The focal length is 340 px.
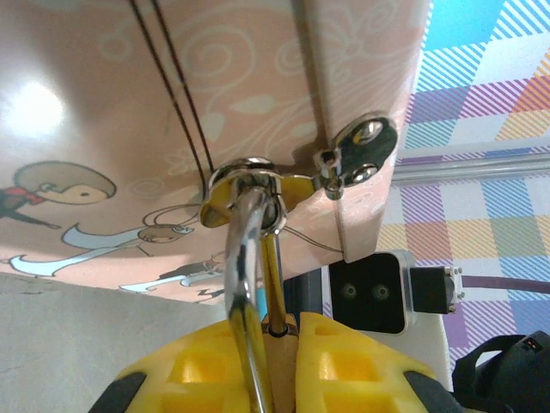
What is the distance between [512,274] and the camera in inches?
27.05

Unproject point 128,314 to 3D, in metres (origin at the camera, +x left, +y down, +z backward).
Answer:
(0.080, 0.060, -0.189)

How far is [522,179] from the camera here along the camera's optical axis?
760mm

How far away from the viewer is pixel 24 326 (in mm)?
129

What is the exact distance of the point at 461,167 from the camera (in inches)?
30.54

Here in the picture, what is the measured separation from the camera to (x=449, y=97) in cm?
59.7

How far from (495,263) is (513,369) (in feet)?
1.992

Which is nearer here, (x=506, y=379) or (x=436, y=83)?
(x=506, y=379)

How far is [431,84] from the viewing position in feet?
1.868

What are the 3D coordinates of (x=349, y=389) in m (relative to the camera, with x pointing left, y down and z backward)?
(-0.014, 0.032, -0.058)

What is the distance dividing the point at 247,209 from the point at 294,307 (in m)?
0.404

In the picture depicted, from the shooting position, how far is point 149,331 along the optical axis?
0.680 ft

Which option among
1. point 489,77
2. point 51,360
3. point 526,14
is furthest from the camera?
point 489,77

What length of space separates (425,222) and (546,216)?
0.245 metres

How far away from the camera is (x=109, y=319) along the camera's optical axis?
0.571 ft

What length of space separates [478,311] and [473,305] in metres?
0.013

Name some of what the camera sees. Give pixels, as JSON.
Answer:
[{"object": "polished metal hasp ring", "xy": [249, 176]}]

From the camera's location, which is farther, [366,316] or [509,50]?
[509,50]
